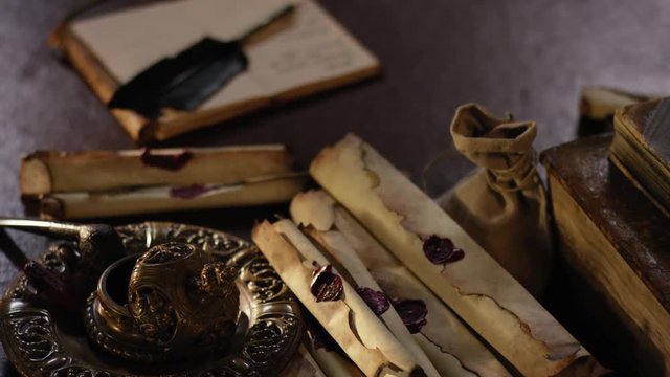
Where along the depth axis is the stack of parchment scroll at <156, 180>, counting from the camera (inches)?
49.4 inches.
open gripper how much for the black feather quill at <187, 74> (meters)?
Probably around 0.047 meters.
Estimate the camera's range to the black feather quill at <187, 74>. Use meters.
About 1.395 meters from the camera.
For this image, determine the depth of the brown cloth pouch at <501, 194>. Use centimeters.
Around 115.3 centimeters.
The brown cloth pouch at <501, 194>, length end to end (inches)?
That's around 5.8 inches.
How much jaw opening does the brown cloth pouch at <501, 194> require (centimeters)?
Just about 7.2 centimeters.
